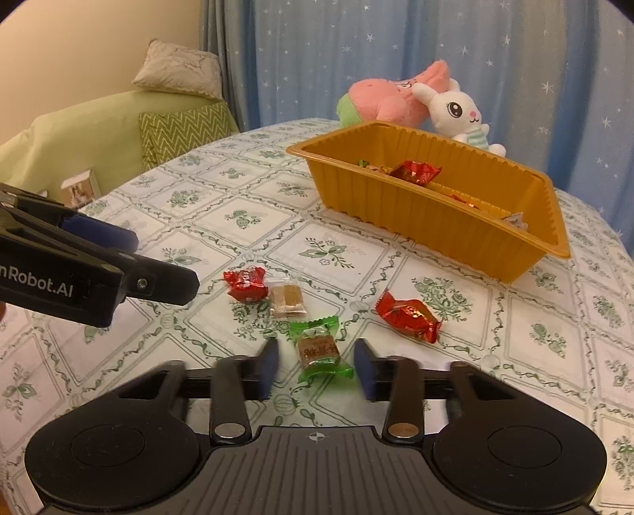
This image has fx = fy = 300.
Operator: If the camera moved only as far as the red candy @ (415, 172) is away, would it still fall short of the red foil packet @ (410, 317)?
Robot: No.
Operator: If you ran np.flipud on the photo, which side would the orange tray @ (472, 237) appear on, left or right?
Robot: Right.
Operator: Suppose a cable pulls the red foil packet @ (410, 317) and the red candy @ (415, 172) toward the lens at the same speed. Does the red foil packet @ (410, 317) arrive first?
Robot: Yes.
